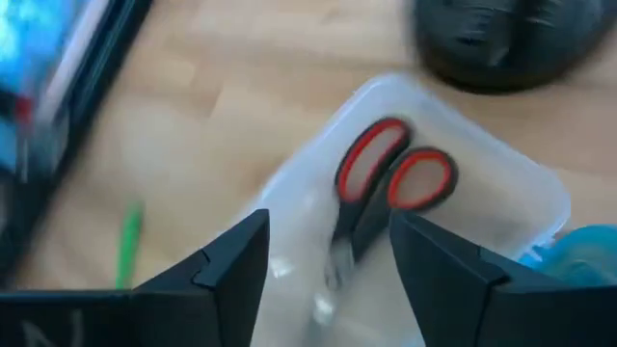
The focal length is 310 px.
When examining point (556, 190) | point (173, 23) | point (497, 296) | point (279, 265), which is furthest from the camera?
point (173, 23)

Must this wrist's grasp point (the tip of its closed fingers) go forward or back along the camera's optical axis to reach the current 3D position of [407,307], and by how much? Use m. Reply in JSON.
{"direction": "forward", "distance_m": 0.082}

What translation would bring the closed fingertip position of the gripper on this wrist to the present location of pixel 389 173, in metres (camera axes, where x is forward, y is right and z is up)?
(0.102, 0.045, 0.019)

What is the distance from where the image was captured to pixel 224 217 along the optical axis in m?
0.278

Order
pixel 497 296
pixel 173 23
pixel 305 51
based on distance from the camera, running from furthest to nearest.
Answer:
pixel 173 23, pixel 305 51, pixel 497 296

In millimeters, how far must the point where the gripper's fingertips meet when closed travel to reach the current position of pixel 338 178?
119

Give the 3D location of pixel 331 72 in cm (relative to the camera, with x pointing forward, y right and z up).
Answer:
(27.2, 2.1, 8.8)

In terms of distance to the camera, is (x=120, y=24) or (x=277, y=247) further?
(x=120, y=24)

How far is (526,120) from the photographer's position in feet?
0.649

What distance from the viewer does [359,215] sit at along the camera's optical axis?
8.37 inches

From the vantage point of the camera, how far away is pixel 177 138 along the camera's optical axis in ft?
1.087

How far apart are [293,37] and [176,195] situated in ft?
0.629

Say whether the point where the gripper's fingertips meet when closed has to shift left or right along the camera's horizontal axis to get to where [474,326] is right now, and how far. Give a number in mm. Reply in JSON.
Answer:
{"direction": "right", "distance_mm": 24}

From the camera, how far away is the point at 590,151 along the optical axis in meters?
0.180

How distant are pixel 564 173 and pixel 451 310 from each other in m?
0.164

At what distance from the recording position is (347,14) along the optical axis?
282 mm

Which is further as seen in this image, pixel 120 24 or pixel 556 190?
pixel 120 24

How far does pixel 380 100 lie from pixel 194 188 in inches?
7.50

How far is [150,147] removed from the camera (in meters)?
0.346

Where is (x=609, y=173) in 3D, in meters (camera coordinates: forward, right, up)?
(0.173, 0.168, 0.000)

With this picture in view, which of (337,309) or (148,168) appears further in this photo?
(148,168)

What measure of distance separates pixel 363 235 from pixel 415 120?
3.40 inches

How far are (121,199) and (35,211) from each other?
139 mm

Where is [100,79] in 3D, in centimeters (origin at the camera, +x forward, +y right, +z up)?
(40.6, -26.9, 12.3)

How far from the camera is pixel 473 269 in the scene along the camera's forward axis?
0.216ft

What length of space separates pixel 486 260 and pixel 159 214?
307mm

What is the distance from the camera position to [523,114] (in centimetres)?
20.0
